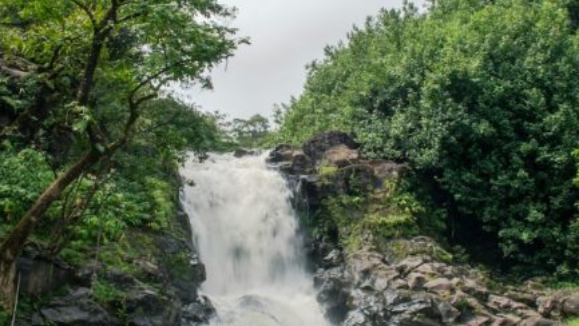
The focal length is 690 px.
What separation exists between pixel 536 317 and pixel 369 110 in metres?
9.69

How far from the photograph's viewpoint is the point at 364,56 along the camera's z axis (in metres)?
27.0

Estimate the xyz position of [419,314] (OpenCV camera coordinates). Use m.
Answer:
(2.67, 3.08, 14.15)

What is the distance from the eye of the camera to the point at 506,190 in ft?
60.2

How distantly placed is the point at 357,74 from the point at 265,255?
8865 mm

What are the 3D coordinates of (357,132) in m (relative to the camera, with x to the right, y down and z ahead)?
(2.12, -0.94, 21.11)

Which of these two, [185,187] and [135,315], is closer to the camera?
[135,315]

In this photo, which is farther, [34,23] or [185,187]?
[185,187]

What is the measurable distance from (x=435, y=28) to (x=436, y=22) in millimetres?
1482

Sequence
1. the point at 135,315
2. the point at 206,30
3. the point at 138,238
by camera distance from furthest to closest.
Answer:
the point at 138,238, the point at 135,315, the point at 206,30

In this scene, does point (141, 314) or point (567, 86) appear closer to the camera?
point (141, 314)

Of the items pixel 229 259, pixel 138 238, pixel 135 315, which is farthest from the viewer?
pixel 229 259

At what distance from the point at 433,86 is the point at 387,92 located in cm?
221

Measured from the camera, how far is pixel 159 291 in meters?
12.8

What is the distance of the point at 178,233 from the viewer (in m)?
16.5

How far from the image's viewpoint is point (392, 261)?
55.1ft

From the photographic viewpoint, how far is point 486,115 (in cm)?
1880

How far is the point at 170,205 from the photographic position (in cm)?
1636

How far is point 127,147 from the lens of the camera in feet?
53.4

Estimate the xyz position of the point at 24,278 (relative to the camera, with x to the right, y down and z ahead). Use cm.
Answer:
(-413, 179, 1133)

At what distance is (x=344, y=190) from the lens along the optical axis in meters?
19.0

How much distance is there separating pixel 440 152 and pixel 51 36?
36.1ft

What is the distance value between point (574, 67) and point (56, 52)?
14339mm
